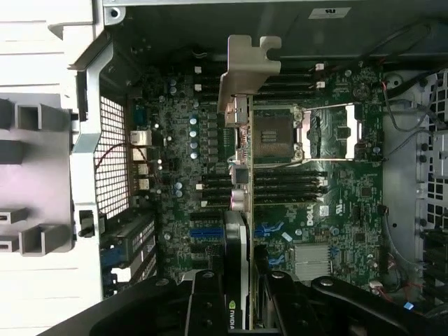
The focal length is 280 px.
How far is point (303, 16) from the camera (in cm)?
21.9
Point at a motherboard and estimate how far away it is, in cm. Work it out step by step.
Location: (316, 136)
Endpoints: (134, 175), (381, 176)
Apparent size = sqrt((381 - 134)^2 + (176 - 175)^2) = 247 px
Physical size: about 30.5 cm
Depth = focal length * physical size / apparent size = 280 * 30.5 / 247 = 34.6 cm
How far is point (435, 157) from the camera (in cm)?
27.1
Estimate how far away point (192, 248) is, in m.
0.345
